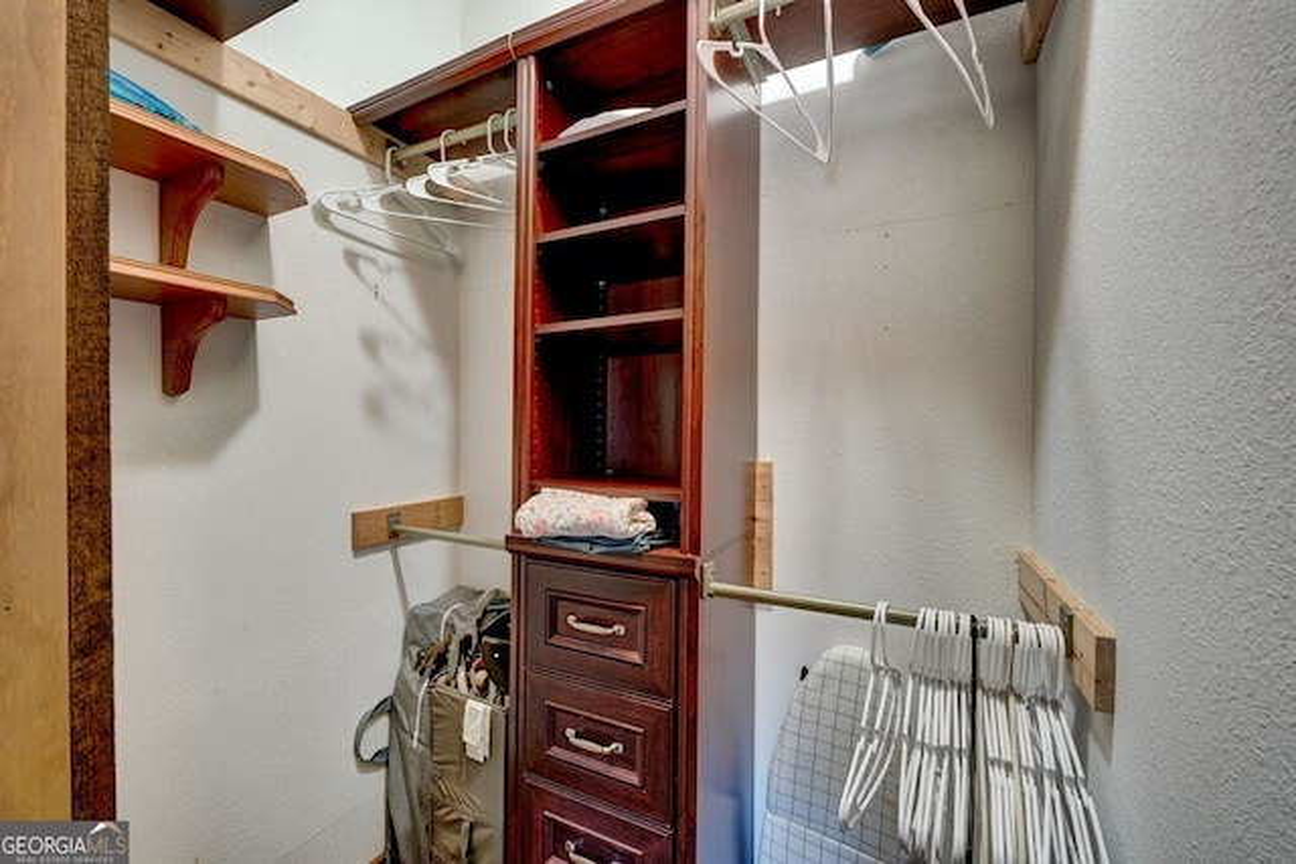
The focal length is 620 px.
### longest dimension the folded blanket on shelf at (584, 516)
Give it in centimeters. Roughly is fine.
28 cm

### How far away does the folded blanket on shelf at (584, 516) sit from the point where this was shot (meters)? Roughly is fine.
1.25 m

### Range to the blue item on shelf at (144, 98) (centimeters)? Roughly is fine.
118 cm

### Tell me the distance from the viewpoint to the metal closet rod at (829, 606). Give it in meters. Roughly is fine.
1.13 m

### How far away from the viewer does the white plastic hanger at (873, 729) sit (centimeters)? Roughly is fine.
107 cm

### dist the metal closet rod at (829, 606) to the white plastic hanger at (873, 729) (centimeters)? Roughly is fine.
21 cm

